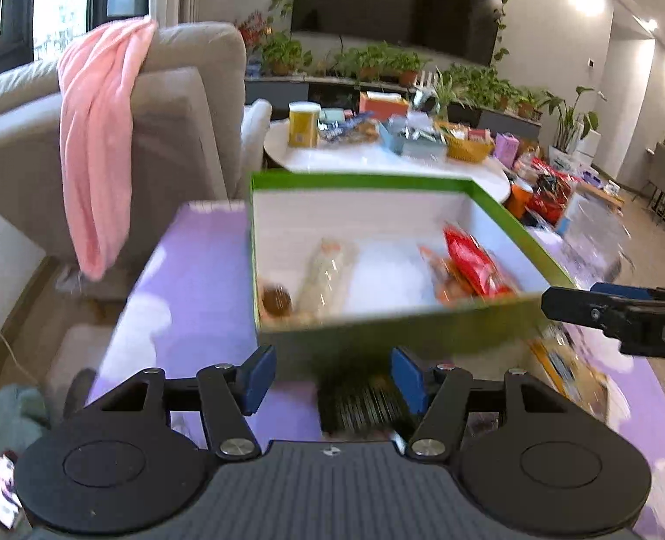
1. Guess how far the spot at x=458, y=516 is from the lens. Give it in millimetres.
39 millimetres
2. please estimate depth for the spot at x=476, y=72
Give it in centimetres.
203.1 centimetres
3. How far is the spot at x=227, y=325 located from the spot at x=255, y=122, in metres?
0.667 metres
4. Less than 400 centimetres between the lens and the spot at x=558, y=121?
Yes
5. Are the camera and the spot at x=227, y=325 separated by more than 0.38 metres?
No
